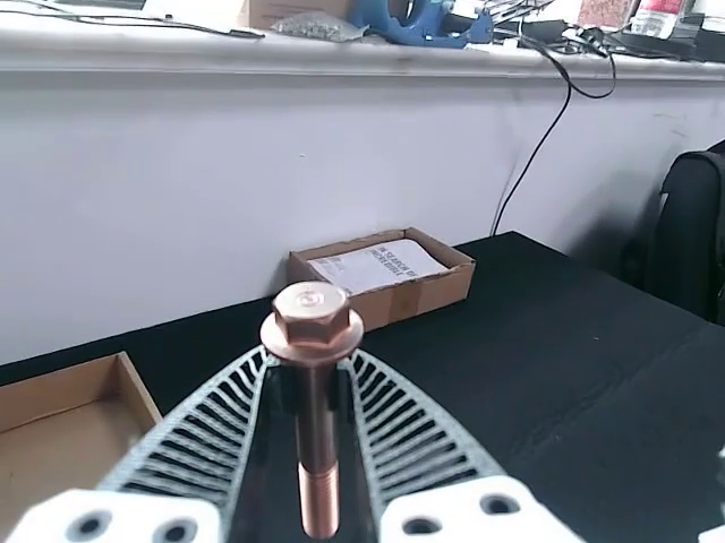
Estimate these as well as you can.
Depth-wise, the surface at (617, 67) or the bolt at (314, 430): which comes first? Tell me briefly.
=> Should be the bolt at (314, 430).
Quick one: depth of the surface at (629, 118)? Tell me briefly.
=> Estimated at 893 mm.
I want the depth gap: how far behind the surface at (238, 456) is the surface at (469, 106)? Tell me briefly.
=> Something like 545 mm.
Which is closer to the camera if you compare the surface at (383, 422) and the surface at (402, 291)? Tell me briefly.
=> Going with the surface at (383, 422).
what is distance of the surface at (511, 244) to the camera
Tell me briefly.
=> It's 772 mm away.
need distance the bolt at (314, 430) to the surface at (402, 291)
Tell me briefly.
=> approx 397 mm
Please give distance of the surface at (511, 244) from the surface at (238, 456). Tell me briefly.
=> Roughly 728 mm.
